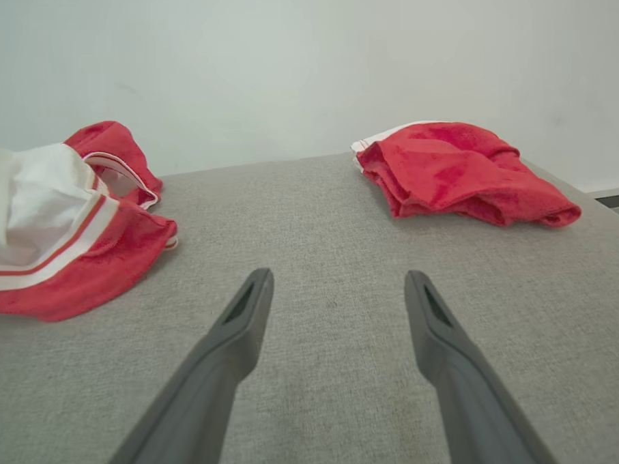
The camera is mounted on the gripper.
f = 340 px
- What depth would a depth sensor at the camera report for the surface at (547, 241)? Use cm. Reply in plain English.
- 24.7 cm or so.
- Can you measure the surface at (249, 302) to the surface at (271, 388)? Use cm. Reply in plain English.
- About 10.4 cm.
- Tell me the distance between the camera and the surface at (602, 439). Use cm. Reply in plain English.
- Looks like 13.8 cm.
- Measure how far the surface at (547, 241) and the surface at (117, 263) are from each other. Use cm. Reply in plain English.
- The distance is about 31.6 cm.
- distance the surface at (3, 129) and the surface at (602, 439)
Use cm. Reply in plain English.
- approx 91.0 cm
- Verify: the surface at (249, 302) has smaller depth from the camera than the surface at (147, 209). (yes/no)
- yes
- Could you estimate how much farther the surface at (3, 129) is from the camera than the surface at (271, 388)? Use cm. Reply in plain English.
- It's 46.9 cm deeper.
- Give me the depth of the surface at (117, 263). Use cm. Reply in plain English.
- 23.4 cm.
